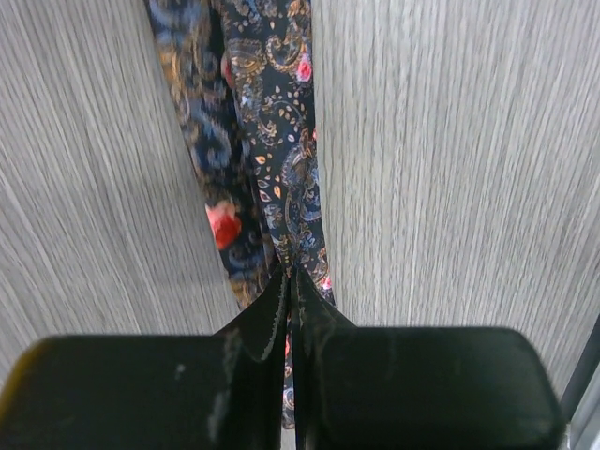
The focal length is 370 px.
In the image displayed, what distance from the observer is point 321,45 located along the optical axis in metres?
0.119

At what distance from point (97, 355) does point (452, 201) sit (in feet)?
0.477

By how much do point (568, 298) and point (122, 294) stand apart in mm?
214

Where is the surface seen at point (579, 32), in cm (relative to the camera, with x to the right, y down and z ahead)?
(9.5, -6.6, 12.4)

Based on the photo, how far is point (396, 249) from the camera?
0.526ft

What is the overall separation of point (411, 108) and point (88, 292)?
151 millimetres

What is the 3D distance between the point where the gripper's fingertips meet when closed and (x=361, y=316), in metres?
0.050

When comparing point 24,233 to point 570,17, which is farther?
point 24,233

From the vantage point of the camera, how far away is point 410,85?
12.8 cm

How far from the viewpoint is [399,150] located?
0.139 meters

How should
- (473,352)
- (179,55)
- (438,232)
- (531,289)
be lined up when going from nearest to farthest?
(473,352) < (179,55) < (438,232) < (531,289)

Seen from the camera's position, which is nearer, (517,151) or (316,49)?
(316,49)

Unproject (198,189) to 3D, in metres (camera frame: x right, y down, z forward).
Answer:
(-0.039, -0.014, 0.139)

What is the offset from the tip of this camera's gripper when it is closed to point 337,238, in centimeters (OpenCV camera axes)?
(1.9, -1.3, 0.6)

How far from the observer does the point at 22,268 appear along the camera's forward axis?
0.149 metres

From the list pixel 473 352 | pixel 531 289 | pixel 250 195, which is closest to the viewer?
pixel 473 352

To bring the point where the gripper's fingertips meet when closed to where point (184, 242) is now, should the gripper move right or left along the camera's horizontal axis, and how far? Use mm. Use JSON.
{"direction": "left", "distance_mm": 44}

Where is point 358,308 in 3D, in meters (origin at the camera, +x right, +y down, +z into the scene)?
(0.027, 0.039, 0.175)

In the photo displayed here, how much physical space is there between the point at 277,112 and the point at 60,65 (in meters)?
0.071

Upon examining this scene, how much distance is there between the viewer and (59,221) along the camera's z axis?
0.462 feet

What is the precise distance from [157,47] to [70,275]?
0.328 feet

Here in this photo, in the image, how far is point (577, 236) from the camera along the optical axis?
16.6 cm

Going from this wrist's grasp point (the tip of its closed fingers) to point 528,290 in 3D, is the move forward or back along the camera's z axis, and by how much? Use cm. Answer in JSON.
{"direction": "forward", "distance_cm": 2.9}

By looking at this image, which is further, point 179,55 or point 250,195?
point 250,195

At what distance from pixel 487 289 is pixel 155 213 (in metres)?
0.154

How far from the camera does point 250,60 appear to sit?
0.109 meters

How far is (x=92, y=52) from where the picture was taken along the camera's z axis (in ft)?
0.376
